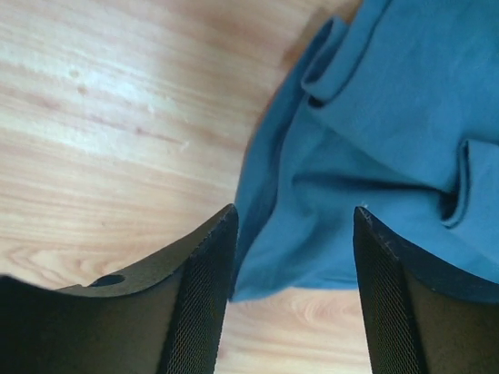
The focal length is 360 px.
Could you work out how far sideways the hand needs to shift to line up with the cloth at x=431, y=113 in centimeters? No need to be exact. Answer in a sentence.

The TCP must translate sideways to align with the cloth, by 7 centimetres to the right.

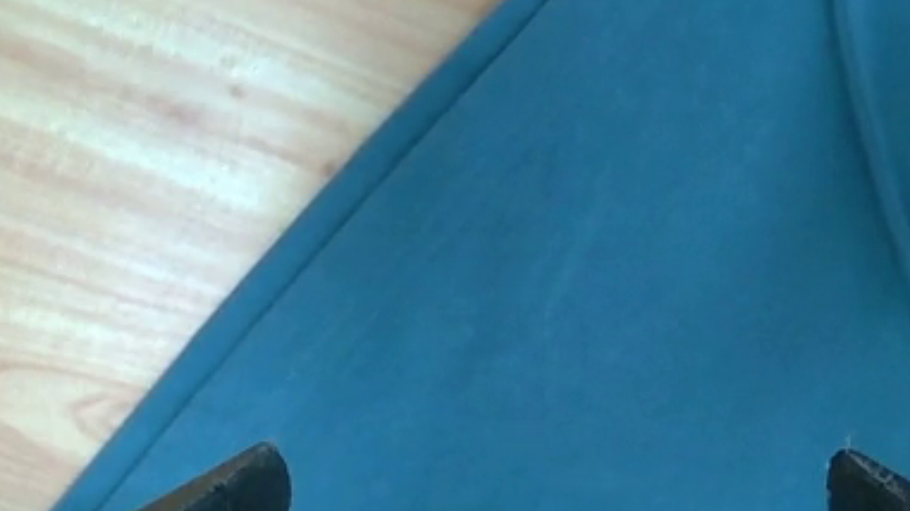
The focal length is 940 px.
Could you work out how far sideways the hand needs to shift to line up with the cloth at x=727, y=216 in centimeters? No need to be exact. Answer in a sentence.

The TCP must translate sideways to align with the cloth, by 5 centimetres to the right.

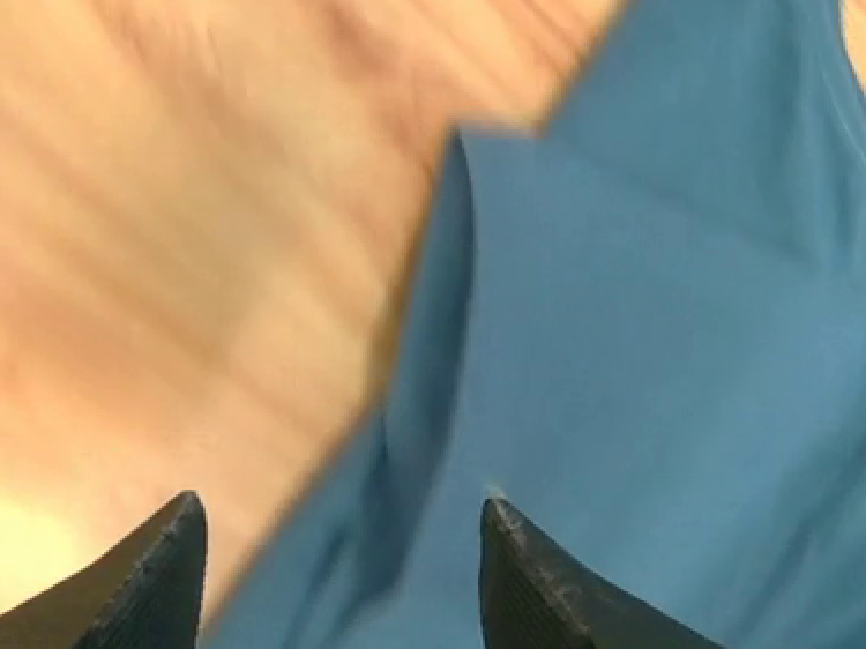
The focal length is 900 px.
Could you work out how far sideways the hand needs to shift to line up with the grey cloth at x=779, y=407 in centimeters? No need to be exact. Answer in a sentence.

The TCP must translate sideways to align with the grey cloth, by 14 centimetres to the right.

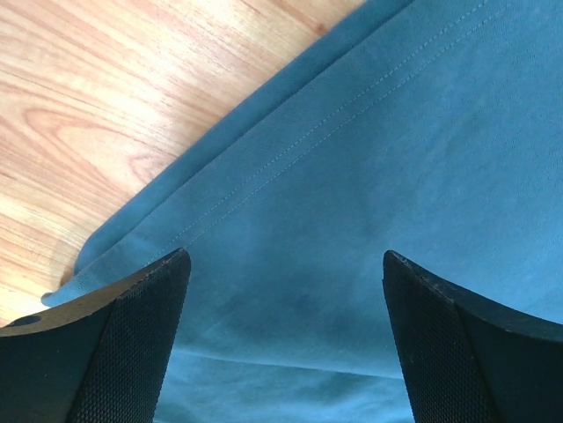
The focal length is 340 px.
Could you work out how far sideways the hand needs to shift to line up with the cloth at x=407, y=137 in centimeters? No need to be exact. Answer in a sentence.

The TCP must translate sideways to align with the cloth, by 5 centimetres to the right.

